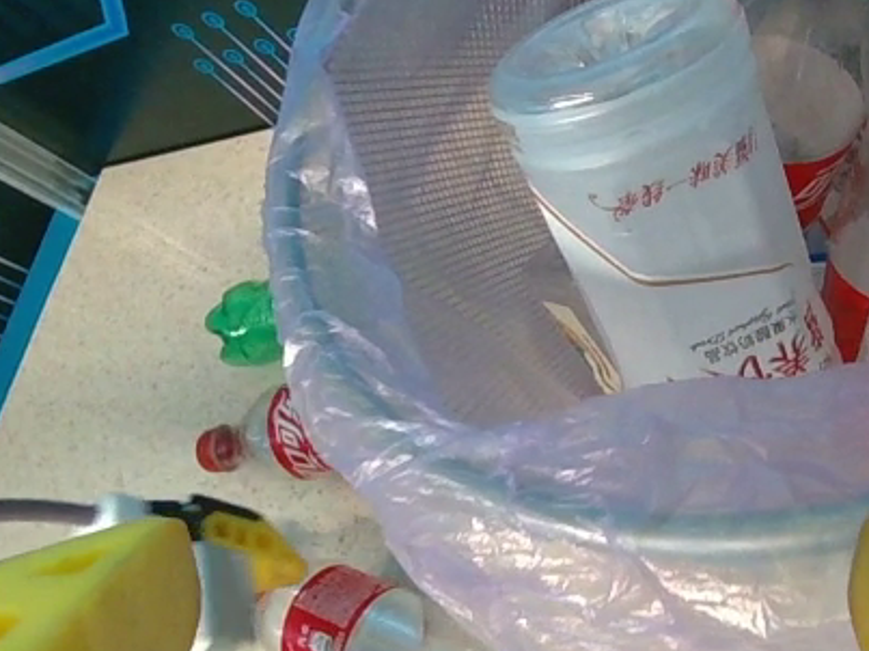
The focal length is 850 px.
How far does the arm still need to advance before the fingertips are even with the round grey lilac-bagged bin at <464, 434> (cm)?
7.1 cm.

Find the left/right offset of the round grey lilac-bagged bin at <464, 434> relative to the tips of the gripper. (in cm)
Left by 1.1 cm.

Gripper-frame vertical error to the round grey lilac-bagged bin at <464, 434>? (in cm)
Down by 3.9 cm.

